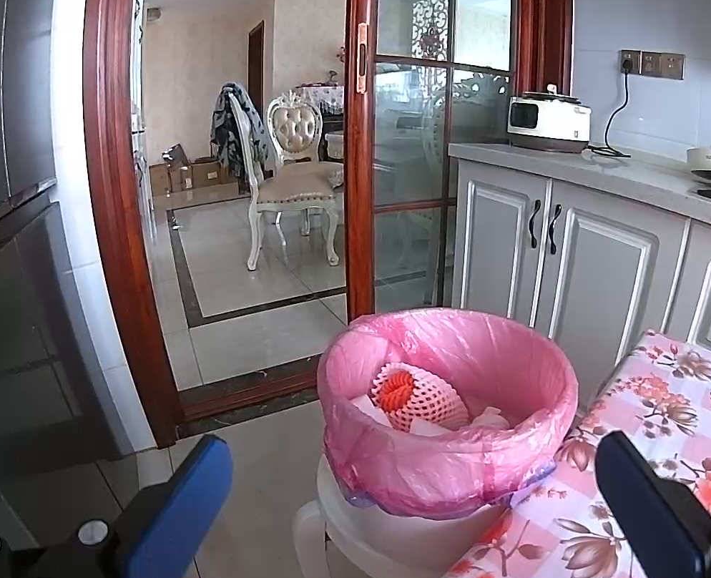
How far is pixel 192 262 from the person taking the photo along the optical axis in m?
2.845

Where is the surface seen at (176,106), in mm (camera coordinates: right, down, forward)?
(-2280, -2256, 4848)

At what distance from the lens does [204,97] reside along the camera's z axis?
498.0 cm

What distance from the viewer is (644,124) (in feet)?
3.893

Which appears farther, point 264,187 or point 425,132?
point 264,187

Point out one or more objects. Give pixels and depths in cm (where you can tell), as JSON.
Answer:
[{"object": "cooker", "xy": [550, 124], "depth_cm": 118.4}, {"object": "counter", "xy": [645, 177]}, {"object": "pink-lined bin", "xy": [452, 467], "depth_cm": 31.5}, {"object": "chair", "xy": [295, 181], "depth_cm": 290.8}, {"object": "white stool", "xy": [345, 531], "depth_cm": 47.1}]

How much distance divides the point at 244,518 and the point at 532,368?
88.2cm

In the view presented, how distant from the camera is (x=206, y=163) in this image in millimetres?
5073

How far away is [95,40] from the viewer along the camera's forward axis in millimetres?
788

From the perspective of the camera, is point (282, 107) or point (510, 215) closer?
point (510, 215)

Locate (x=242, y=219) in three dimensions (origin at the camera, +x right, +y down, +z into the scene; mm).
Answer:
(-1015, -624, 3836)

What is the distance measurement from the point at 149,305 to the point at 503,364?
1.053 metres

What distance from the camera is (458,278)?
1445mm

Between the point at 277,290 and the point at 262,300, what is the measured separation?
5.72 inches

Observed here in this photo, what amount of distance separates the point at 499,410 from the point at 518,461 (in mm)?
185

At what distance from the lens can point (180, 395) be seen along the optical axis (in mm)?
1488

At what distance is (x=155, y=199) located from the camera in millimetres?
4773

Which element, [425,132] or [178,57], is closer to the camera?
[425,132]
